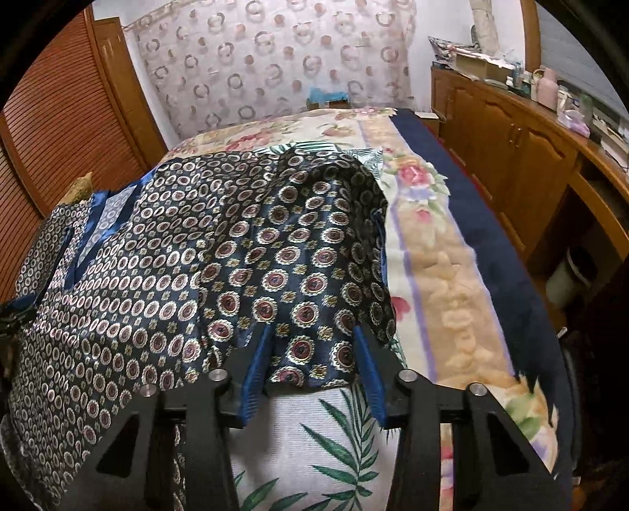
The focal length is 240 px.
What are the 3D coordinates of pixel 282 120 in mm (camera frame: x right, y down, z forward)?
(-177, -850, 1213)

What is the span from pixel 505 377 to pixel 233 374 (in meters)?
0.475

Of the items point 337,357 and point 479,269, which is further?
point 479,269

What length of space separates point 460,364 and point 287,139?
1.087 meters

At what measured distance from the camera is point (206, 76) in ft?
4.720

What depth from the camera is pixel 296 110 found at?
69.15 inches

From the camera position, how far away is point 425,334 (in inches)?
15.75

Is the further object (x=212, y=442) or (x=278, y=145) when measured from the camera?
(x=278, y=145)

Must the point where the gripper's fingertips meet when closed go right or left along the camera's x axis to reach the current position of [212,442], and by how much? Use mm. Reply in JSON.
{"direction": "left", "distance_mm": 29}

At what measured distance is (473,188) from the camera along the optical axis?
637 millimetres

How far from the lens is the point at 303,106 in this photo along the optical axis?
1727mm

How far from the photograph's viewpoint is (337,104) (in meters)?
1.510

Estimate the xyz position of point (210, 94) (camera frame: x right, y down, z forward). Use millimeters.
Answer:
(-883, -1506, 1584)

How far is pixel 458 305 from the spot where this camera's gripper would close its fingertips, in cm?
41.1

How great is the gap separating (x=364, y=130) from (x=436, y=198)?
564 mm

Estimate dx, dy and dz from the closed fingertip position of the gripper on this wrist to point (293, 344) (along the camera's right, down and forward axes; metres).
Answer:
(-0.011, 0.002, -0.008)

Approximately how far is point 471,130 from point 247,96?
5.711 feet

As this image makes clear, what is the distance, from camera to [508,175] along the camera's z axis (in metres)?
0.888

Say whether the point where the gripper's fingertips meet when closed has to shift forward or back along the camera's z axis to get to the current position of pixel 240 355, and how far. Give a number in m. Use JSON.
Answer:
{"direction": "back", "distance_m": 0.037}

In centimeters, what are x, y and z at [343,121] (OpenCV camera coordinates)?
(15.5, -74.0, 106.4)

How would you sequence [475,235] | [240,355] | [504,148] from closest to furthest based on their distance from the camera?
[240,355] → [475,235] → [504,148]

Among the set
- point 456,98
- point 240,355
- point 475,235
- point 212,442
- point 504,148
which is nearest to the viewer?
point 212,442

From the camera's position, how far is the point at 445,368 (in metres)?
0.353

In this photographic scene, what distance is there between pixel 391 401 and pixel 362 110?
1.458 meters

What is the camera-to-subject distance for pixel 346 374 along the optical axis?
0.114m

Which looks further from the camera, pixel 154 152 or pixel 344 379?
pixel 154 152

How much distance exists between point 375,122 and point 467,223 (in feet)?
2.520
